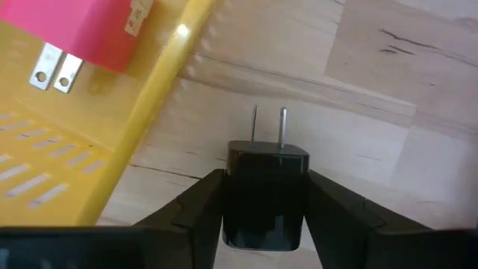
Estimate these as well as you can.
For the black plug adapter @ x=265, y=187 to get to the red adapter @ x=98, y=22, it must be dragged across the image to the left.
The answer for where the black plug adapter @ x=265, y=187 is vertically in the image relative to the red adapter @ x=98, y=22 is down.
